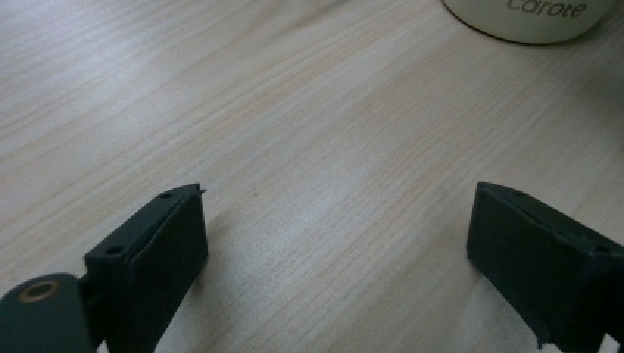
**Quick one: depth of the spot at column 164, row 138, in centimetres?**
12.4 centimetres.

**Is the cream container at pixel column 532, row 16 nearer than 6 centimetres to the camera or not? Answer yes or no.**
No.

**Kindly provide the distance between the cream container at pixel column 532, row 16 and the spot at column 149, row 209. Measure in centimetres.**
17.1 centimetres.

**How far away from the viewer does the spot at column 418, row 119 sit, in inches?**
5.1 inches.

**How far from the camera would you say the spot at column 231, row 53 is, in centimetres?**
14.7 centimetres.

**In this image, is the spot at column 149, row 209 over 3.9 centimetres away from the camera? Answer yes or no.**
Yes.

